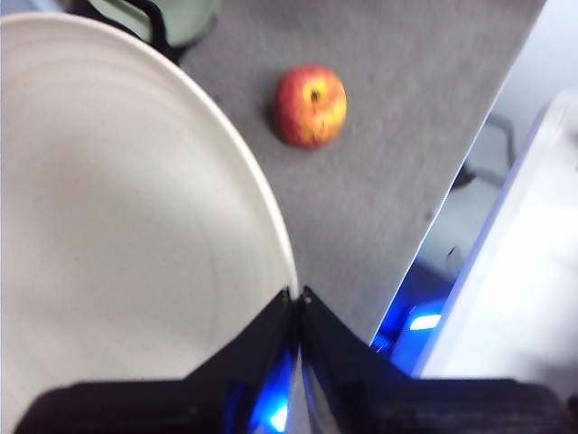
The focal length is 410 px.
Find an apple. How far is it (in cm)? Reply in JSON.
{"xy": [310, 108], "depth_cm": 39.6}
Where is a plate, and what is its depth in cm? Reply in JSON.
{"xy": [145, 240], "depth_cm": 17.1}
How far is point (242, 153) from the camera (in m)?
0.131
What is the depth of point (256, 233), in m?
0.151
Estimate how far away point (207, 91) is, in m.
0.439
